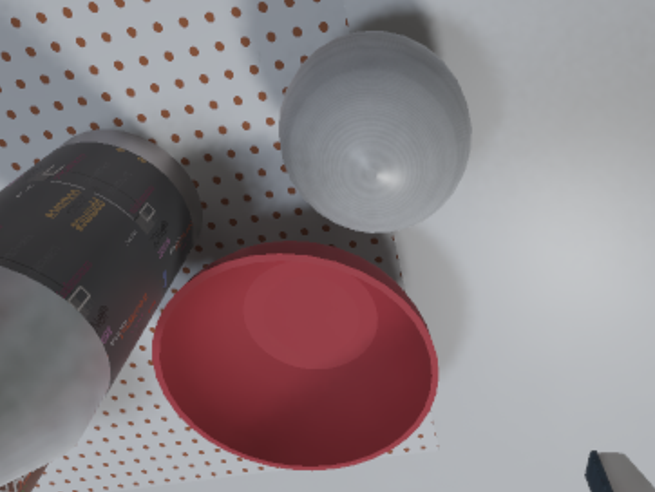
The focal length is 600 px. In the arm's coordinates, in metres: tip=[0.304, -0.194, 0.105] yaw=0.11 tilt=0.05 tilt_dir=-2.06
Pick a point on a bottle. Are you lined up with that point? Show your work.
Bottle: pixel (62, 293)
Going straight down, the gripper lands at: (342, 211)
Gap right in the image ≈ -0.074 m
Gap up in the image ≈ -0.006 m
Image right, in the arm's axes = (cos(yaw), sin(yaw)) = (cos(0.11), sin(0.11)) = (0.994, 0.110)
Image up, in the arm's axes = (-sin(yaw), cos(yaw)) = (-0.110, 0.994)
Move = gap right × image right + gap up × image up = -0.074 × (0.994, 0.110) + (-0.006) × (-0.110, 0.994) = (-0.073, -0.014) m
Goal = tip + move = (0.304, -0.194) + (-0.073, -0.014) = (0.231, -0.208) m
Distance to move = √((-0.073)² + (-0.014)²) = 0.074 m
Lined up (within 0.02 m)? 0.074 ≥ 0.02, so no
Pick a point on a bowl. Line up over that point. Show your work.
Bowl: pixel (295, 357)
Going straight down, the gripper lands at: (342, 211)
Gap right in the image ≈ -0.035 m
Gap up in the image ≈ -0.107 m
Image right, in the arm's axes = (cos(yaw), sin(yaw)) = (cos(0.11), sin(0.11)) = (0.994, 0.110)
Image up, in the arm's axes = (-sin(yaw), cos(yaw)) = (-0.110, 0.994)
Move = gap right × image right + gap up × image up = -0.035 × (0.994, 0.110) + (-0.107) × (-0.110, 0.994) = (-0.023, -0.110) m
Goal = tip + move = (0.304, -0.194) + (-0.023, -0.110) = (0.281, -0.304) m
Distance to move = √((-0.023)² + (-0.110)²) = 0.112 m
Lined up to begin with (within 0.02 m)? 0.112 ≥ 0.02, so no
